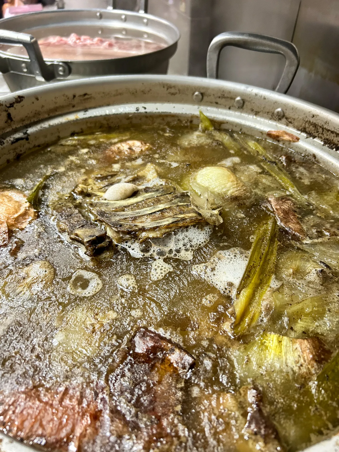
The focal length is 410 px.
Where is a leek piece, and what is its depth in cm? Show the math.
Position in the image: (255, 277)
Edges: (238, 335), (273, 217)
Size in the image = sqrt((273 - 238)^2 + (335 - 217)^2) = 123 px
Physical size ≈ 14.1 cm
Distance from the camera = focal length * physical size / size in the image = 410 * 14.1 / 123 = 47.0 cm
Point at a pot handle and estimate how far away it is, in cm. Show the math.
Position in the image: (257, 46)
Edges: (209, 45), (299, 61)
Size in the image = sqrt((299 - 209)^2 + (61 - 45)^2) = 91 px
Physical size ≈ 14.5 cm
Distance from the camera = focal length * physical size / size in the image = 410 * 14.5 / 91 = 65.3 cm
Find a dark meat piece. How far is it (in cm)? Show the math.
Position in the image: (81, 229)
Edges: (55, 206), (105, 249)
Size in the image = sqrt((105 - 55)^2 + (249 - 206)^2) = 66 px
Physical size ≈ 8.2 cm
Distance from the camera = focal length * physical size / size in the image = 410 * 8.2 / 66 = 50.9 cm
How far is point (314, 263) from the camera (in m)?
0.48
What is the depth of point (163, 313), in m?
0.44
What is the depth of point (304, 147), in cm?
65.4
